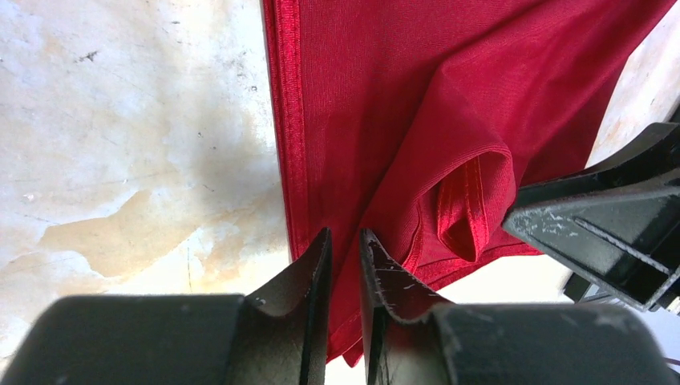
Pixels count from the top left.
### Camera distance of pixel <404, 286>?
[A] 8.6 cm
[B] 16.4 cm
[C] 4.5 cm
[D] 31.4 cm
[A]

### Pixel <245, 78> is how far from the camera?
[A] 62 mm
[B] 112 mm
[B]

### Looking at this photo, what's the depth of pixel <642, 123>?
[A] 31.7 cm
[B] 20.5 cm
[A]

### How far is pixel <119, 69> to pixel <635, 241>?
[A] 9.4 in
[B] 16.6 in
[A]

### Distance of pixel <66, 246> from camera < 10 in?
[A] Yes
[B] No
[A]

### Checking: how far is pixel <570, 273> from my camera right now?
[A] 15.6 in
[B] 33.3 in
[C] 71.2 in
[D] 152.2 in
[A]

